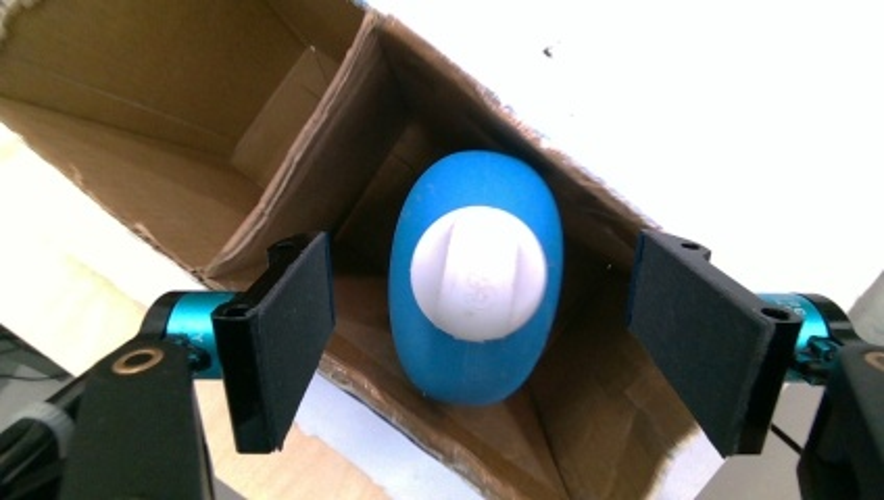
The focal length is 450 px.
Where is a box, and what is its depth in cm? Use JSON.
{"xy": [249, 119], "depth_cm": 29.4}
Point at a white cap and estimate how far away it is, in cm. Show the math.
Location: (476, 261)
Edges: (411, 273), (545, 273)
Apparent size = 545 - 411 = 134 px
True size ~ 3.2 cm
Depth = focal length * true size / apparent size = 450 * 3.2 / 134 = 10.7 cm
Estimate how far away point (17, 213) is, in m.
0.336
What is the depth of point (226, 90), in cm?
25.6
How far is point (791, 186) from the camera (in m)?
0.290
